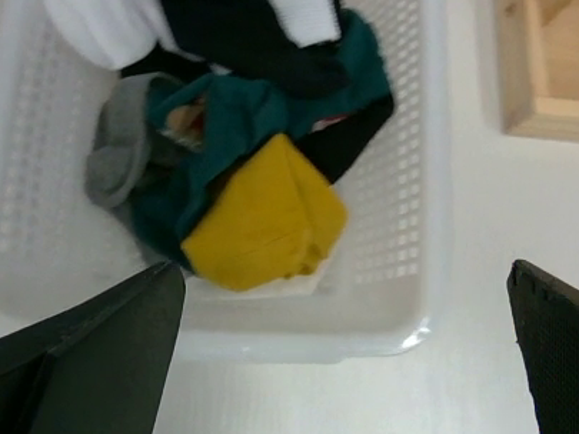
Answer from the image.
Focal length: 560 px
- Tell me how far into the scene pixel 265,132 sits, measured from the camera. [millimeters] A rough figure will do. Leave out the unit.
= 337
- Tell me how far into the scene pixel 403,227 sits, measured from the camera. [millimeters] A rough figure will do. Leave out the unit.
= 363
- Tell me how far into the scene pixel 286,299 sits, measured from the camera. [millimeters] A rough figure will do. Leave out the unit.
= 405
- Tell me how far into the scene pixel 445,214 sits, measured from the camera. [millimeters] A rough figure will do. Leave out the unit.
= 341
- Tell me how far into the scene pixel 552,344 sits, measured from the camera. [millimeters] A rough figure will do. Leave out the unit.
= 113
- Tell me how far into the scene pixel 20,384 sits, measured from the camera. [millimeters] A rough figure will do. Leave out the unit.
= 83
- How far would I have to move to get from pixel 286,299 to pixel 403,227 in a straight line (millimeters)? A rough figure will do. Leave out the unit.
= 102
